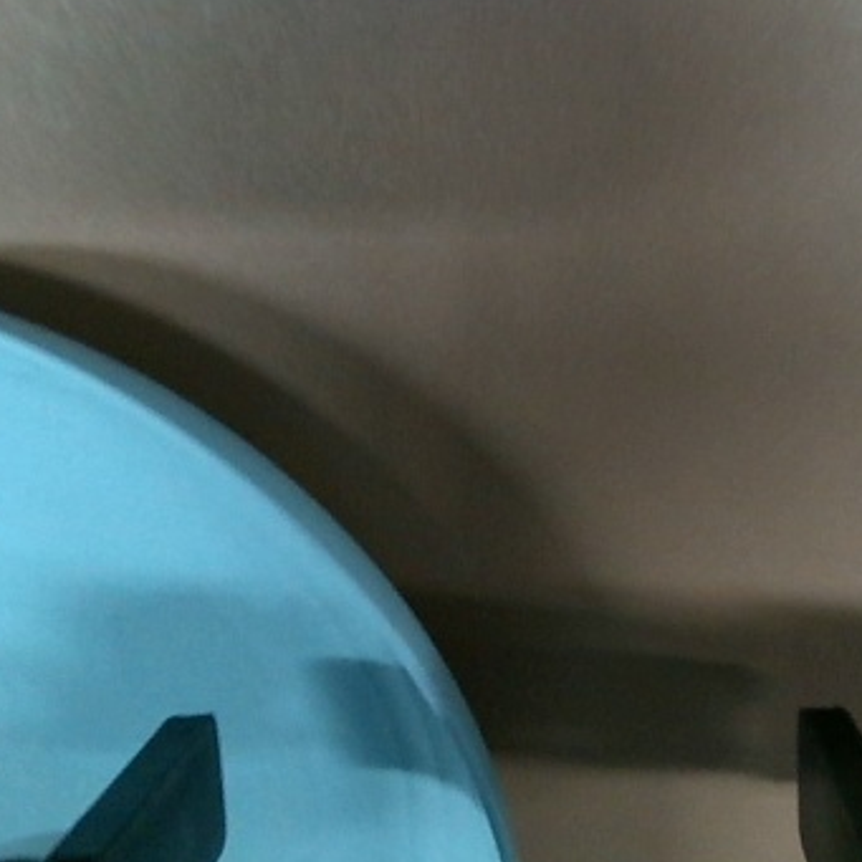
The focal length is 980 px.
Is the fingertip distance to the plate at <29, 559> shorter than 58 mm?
no

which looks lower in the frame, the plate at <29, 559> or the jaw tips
the jaw tips

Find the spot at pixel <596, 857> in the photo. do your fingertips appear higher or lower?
higher

